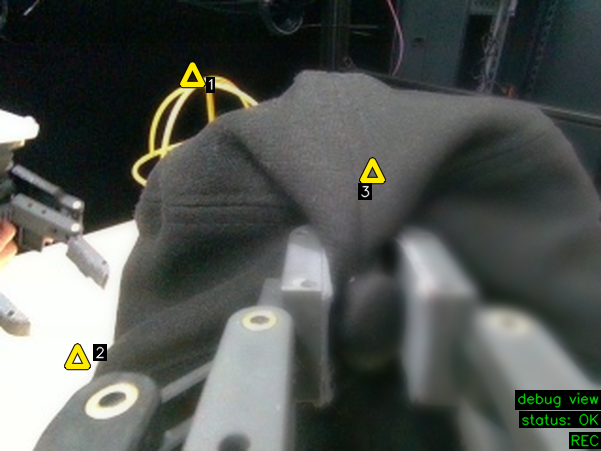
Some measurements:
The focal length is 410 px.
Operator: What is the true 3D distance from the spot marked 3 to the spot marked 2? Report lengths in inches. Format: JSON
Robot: {"answer_in": 17.0}
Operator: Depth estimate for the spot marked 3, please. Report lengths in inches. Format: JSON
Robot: {"answer_in": 3.8}
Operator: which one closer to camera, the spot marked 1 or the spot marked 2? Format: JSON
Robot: {"answer": "spot marked 2"}
